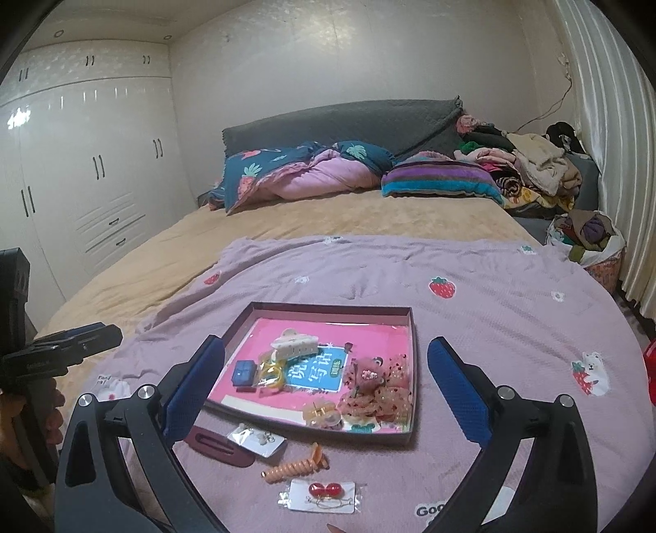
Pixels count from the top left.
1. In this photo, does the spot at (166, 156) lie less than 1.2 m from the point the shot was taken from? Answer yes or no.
No
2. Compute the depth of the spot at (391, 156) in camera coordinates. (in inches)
Close to 52.9 in.
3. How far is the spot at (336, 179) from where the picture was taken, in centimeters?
I'd estimate 130.6 cm.
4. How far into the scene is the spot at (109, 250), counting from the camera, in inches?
About 64.0 in from the camera.
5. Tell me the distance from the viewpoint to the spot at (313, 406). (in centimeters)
I'd estimate 27.4 cm.
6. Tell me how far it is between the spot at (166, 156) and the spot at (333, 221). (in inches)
About 94.6 in apart.
